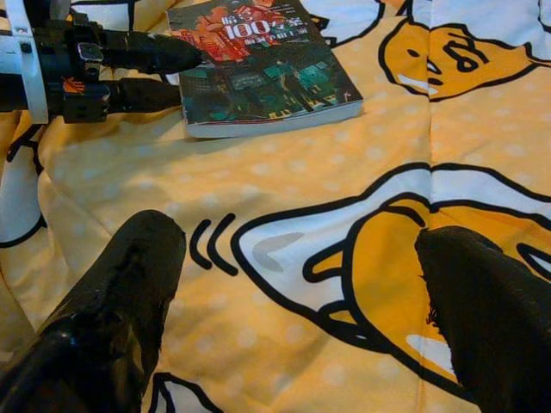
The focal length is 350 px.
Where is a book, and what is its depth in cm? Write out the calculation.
Pixel: (257, 69)
Edges: (179, 77), (331, 51)
Span in the image = sqrt((331 - 179)^2 + (77 - 51)^2) = 154 px
Real span: about 14.0 cm
Depth = focal length * real span / span in the image = 350 * 14.0 / 154 = 31.8 cm
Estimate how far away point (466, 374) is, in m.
0.080
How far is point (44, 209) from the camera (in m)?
0.294
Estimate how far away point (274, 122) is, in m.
0.278
